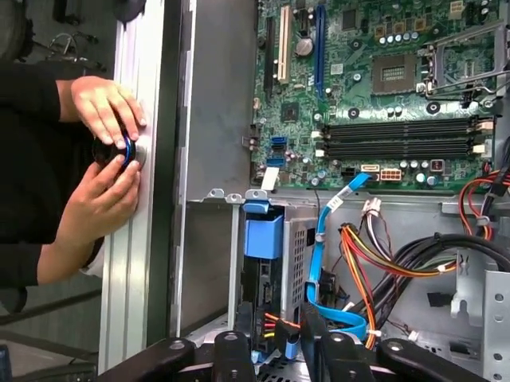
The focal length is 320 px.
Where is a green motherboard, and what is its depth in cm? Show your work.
Location: (340, 105)
Endpoints: (255, 92), (476, 96)
Size in the image = √((476 − 255)² + (96 − 92)²) = 221 px
Physical size ≈ 22.6 cm
Distance from the camera = focal length × physical size ÷ size in the image = 320 × 22.6 ÷ 221 = 32.7 cm
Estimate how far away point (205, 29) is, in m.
0.30
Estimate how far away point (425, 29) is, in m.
0.30
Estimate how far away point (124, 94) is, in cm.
46.0
